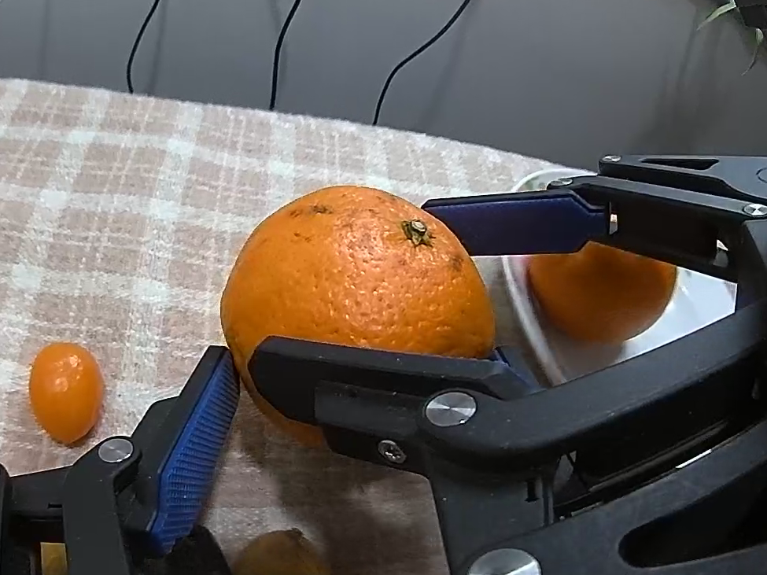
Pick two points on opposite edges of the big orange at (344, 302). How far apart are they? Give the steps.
True span ~ 6.2 cm
Opposite edges: (235, 362), (457, 241)
Span in pixels = sqrt((457 - 235)**2 + (362 - 241)**2) = 253 px
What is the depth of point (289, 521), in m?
0.124
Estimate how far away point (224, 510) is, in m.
0.120
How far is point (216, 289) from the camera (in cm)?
17.0
